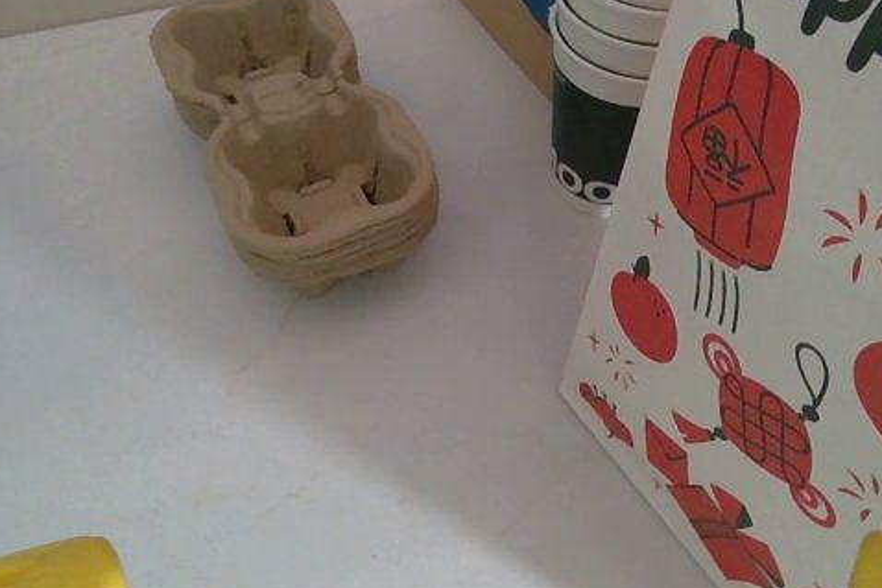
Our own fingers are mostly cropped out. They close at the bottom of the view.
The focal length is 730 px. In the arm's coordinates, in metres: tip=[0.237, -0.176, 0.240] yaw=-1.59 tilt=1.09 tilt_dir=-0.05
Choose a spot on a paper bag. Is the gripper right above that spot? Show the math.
Paper bag: at (805, 229)
Going straight down, the gripper lands: below the picture
Error right in the picture ≈ 0.078 m
Error up in the picture ≈ 0.088 m
Picture right, in the arm's axes = (cos(yaw), sin(yaw)) = (cos(-1.59), sin(-1.59)) = (-0.019, -1.000)
Picture up, in the arm's axes = (-sin(yaw), cos(yaw)) = (1.000, -0.019)
Move = error right · picture right + error up · picture up = 0.078 · (-0.019, -1.000) + 0.088 · (1.000, -0.019) = (0.087, -0.080) m
New position = tip + move = (0.237, -0.176) + (0.087, -0.080) = (0.324, -0.256) m
Distance to move = √(0.087² + (-0.080)²) = 0.118 m
Lined up (within 0.02 m)? 0.118 ≥ 0.02, so no
